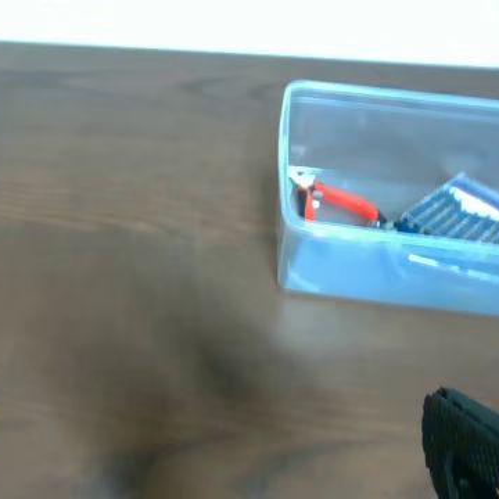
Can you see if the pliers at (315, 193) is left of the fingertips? no
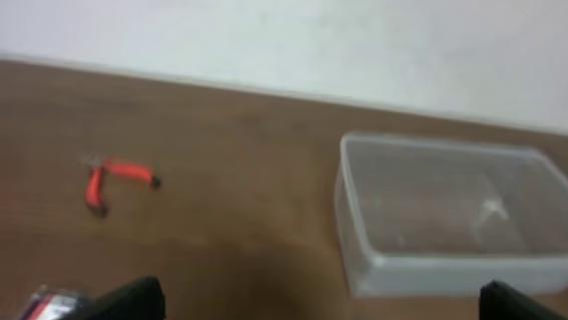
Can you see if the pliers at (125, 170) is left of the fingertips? yes
